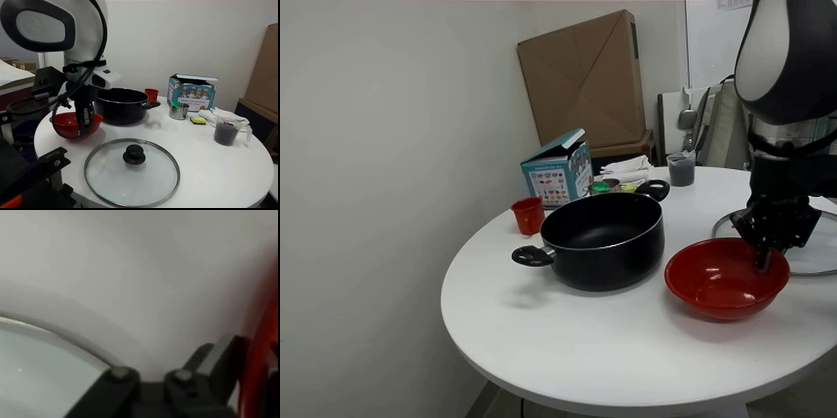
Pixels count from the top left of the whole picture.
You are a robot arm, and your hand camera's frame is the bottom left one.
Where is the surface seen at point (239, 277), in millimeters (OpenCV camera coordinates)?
(51, -18, 206)

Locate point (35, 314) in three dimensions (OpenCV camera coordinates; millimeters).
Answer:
(-49, 0, 199)

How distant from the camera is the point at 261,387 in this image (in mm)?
143

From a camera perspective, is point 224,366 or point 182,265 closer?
point 224,366

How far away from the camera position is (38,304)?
198 millimetres

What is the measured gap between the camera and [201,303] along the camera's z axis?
0.208m

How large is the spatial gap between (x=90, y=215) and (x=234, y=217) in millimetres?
68

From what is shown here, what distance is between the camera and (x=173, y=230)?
194mm

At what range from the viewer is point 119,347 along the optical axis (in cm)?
21.1

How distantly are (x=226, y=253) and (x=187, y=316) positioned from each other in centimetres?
3.7

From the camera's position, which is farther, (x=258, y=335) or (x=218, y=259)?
(x=218, y=259)

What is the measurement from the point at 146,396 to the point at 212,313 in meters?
0.102

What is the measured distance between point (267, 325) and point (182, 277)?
7.3cm

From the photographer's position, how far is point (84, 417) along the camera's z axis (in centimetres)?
10.6

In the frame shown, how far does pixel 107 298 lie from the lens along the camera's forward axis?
20.1 centimetres

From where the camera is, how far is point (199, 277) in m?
0.204

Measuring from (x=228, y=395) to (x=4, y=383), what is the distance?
0.417 feet

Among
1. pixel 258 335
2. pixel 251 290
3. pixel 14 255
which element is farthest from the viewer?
pixel 251 290

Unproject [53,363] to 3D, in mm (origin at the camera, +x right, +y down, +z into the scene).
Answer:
(-42, 25, 207)

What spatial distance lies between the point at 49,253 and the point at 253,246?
3.85 inches

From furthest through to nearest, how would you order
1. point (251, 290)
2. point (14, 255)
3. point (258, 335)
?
point (251, 290) > point (14, 255) > point (258, 335)

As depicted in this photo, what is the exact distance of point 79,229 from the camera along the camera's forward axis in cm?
18.9

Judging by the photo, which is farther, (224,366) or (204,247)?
(204,247)
